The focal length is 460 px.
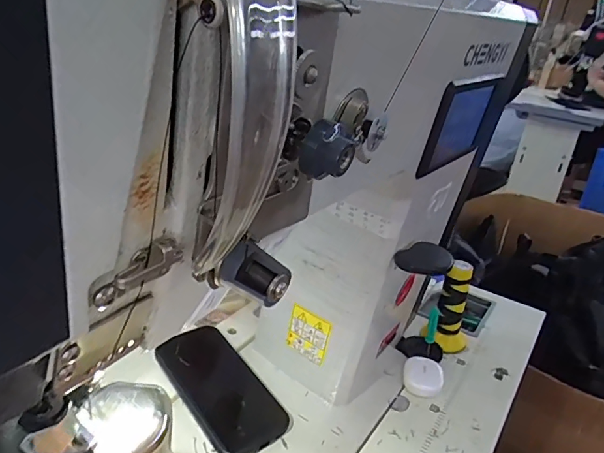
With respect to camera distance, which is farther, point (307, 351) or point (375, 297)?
point (307, 351)

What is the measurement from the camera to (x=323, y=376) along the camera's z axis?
0.54 meters

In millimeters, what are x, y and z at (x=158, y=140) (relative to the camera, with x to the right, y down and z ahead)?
(-47, -28, 152)

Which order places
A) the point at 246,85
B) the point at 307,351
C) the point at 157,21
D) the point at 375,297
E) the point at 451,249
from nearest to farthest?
the point at 157,21 → the point at 246,85 → the point at 375,297 → the point at 307,351 → the point at 451,249

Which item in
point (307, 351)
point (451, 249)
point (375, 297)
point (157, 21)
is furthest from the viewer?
point (451, 249)

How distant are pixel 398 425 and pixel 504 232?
1105mm

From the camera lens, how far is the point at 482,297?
75.9cm

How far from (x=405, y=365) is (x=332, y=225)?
25.0cm

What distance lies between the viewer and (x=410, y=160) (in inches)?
30.32

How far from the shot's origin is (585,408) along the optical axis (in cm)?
67.4

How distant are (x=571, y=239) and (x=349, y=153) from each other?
4.846ft

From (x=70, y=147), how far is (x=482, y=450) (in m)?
0.52

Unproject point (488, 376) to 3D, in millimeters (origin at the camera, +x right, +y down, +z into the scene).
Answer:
(239, 193, 596)

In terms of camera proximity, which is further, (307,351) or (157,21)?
(307,351)

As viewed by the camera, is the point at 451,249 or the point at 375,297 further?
the point at 451,249

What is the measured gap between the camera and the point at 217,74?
15.1 centimetres

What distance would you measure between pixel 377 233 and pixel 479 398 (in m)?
0.28

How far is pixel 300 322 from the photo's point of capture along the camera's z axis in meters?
0.51

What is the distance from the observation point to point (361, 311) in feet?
1.53

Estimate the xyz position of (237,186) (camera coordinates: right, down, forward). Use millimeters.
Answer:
(-24, -15, 173)

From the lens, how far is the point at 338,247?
0.45 metres

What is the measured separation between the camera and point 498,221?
1.43 m

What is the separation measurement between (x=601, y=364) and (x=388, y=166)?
455 millimetres
